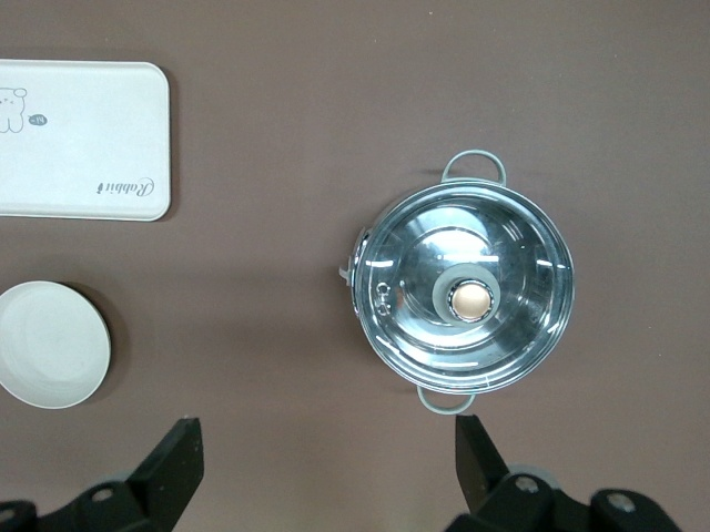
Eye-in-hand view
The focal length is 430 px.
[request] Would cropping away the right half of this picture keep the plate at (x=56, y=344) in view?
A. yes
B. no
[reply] A
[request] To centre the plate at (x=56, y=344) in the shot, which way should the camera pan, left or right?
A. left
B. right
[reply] A
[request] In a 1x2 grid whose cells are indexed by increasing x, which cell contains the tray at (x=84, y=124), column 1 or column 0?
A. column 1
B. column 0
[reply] B
